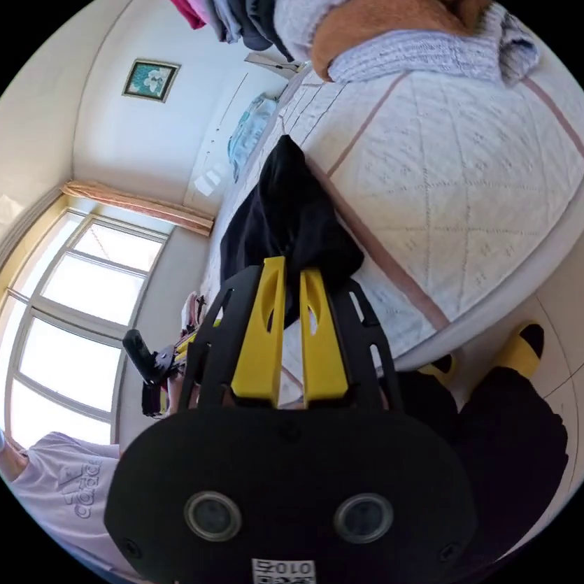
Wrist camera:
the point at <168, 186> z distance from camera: 2.20 m
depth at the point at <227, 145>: 1.92 m
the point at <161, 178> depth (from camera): 2.09 m
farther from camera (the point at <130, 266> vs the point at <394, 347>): the point at <130, 266>
